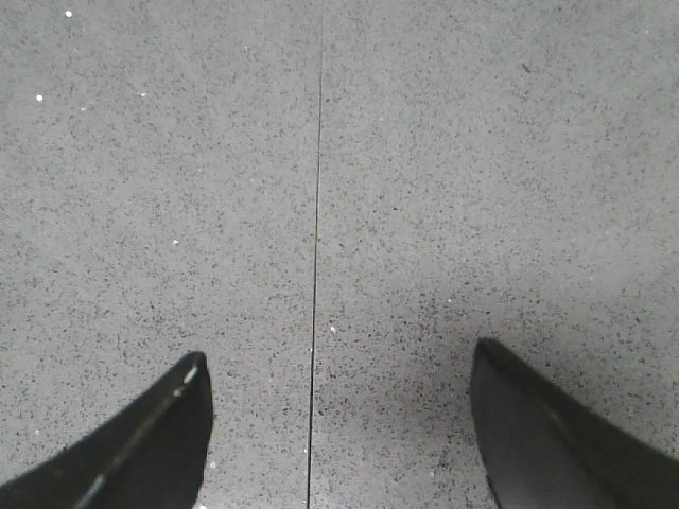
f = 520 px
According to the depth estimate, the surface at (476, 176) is 398 mm from the camera.
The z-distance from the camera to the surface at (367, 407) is 343 mm.
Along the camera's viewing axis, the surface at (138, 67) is 471 mm out.
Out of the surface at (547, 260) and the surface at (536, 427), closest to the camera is the surface at (536, 427).
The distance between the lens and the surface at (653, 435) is 321 mm.
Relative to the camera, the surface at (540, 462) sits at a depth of 82 mm.
